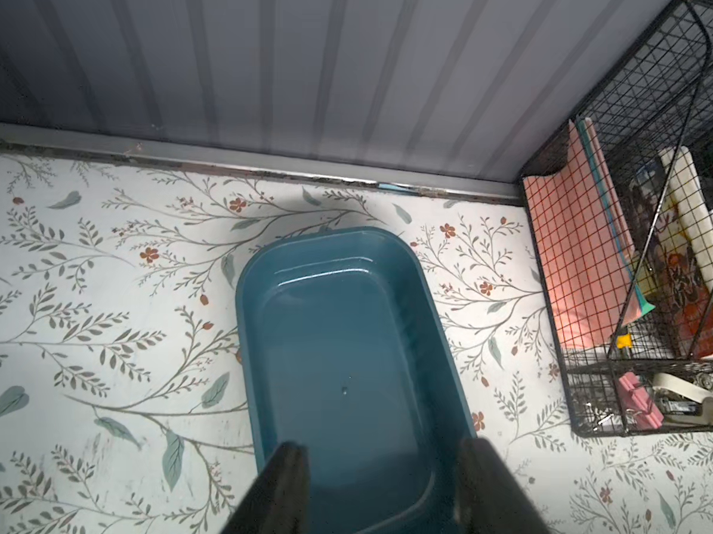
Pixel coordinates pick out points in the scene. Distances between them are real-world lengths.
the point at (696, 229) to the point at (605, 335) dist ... 5.5 inches.
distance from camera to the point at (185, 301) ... 15.1 inches.
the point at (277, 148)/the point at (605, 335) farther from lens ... The point at (277, 148).
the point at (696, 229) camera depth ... 14.8 inches.
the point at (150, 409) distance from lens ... 13.7 inches.
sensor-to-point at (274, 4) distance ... 12.4 inches.
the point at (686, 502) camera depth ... 16.2 inches.
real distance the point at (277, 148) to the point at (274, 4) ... 6.9 inches.
